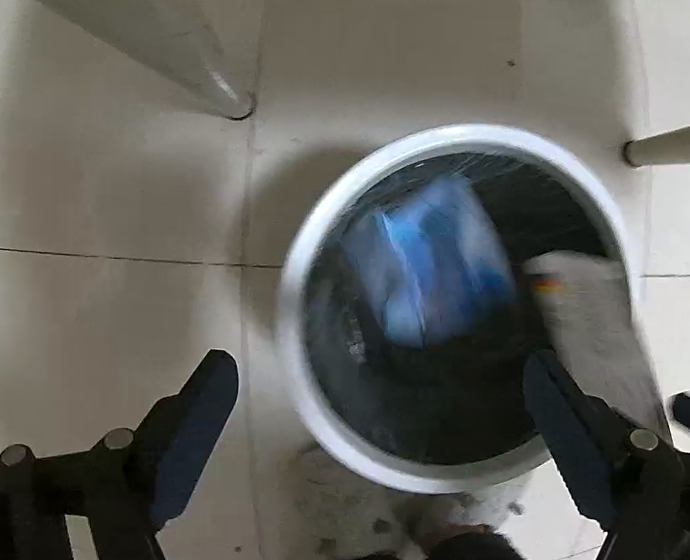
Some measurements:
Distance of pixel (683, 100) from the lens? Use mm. Roughly 478 millimetres.
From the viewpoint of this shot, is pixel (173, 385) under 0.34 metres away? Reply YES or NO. NO
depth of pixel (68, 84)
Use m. I'd say 0.434 metres.
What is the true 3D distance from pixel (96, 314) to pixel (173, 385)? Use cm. They're about 14.2 centimetres apart.
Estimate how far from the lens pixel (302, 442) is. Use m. Estimated at 0.531 metres.
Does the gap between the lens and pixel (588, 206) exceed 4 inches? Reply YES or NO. YES
